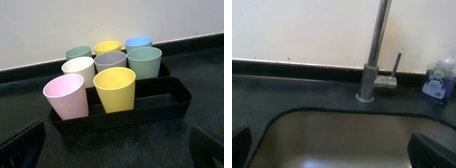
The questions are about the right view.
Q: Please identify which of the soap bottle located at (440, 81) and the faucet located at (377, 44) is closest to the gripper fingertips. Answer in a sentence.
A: From the fingertips, the nearer of the soap bottle located at (440, 81) and the faucet located at (377, 44) is the faucet.
